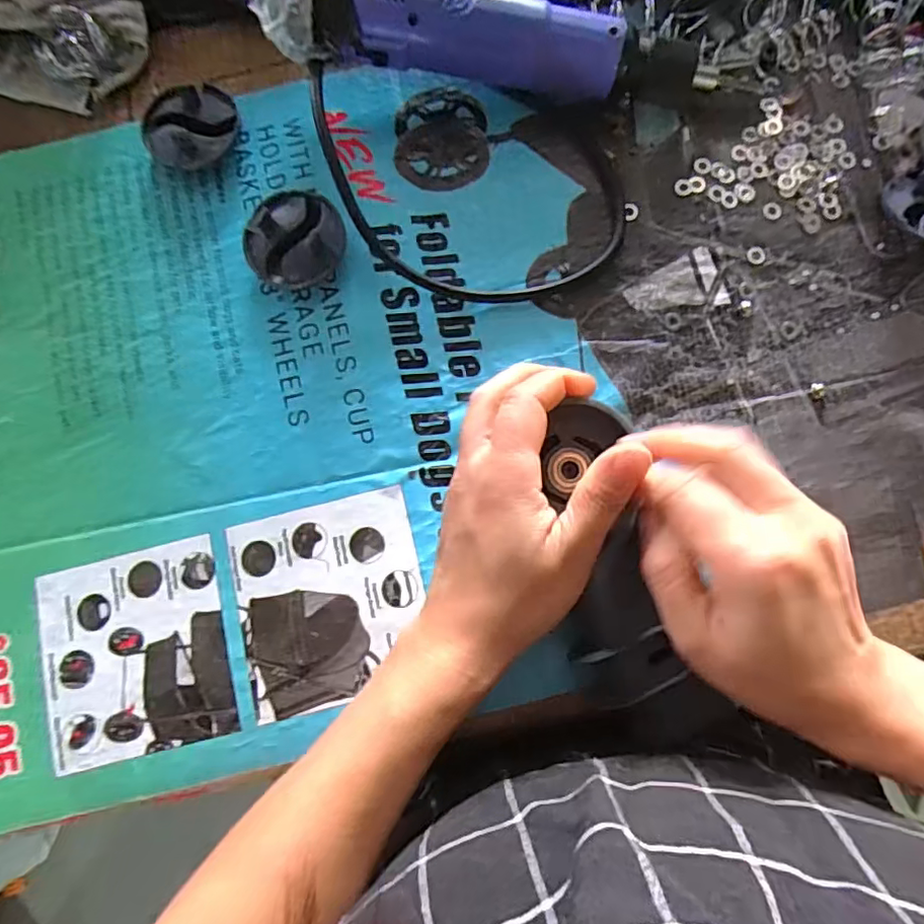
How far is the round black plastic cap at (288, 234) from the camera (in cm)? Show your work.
Endpoints: (242, 240), (347, 240)
True size ~ 5.9 cm
Size in the image = 347 - 242 = 105 px
Focal length ~ 580 px
Distance from the camera = focal length * true size / size in the image = 580 * 5.9 / 105 = 32.6 cm
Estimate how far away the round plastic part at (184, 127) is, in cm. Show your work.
Endpoints: (141, 127), (240, 127)
True size ~ 5.9 cm
Size in the image = 240 - 141 = 99 px
Distance from the camera = focal length * true size / size in the image = 580 * 5.9 / 99 = 34.6 cm
